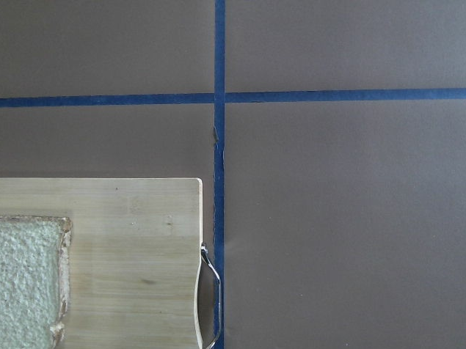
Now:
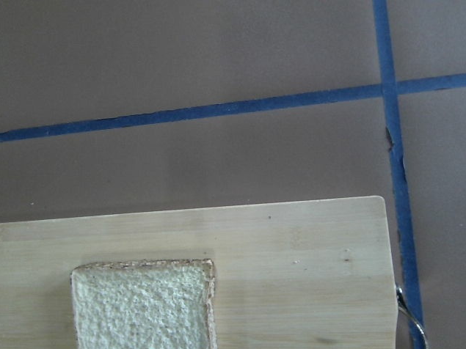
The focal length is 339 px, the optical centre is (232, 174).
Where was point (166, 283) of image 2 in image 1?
[30, 233]
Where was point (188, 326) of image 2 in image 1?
[44, 266]
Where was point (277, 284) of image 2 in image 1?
[117, 239]
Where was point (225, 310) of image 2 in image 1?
[77, 256]
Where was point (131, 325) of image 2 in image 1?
[2, 263]
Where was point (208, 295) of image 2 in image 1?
[60, 243]
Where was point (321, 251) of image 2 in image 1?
[152, 216]
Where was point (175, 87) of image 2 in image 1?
[57, 78]
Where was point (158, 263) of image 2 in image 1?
[25, 217]
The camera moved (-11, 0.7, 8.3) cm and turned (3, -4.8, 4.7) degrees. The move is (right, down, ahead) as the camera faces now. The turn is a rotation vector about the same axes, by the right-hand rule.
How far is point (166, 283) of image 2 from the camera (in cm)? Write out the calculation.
Same point in image 1: (30, 233)
Lens distortion: small
With the camera's turn undone = (30, 233) rotated by (-3, 4.8, -4.7) degrees = (71, 263)
Parallax in x = 71 − 166 = -95 px
Pixels from centre = 71 − 232 = -161 px
Depth = (focal length × move right − pixels from centre × move ahead) ÷ parallax = (339 × (-11) − (-161) × 8.3) ÷ (-95) = (-3729 − (-1336.3)) ÷ (-95) = -2392.7 ÷ (-95) = 25.2 cm
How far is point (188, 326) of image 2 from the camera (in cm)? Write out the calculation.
Same point in image 1: (44, 266)
Lens distortion: small
With the camera's turn undone = (44, 266) rotated by (-3, 4.8, -4.7) degrees = (85, 295)
Parallax in x = 85 − 188 = -103 px
Pixels from centre = 85 − 232 = -147 px
Depth = (focal length × move right − pixels from centre × move ahead) ÷ parallax = (339 × (-11) − (-147) × 8.3) ÷ (-103) = (-3729 − (-1220.1)) ÷ (-103) = -2508.9 ÷ (-103) = 24.4 cm
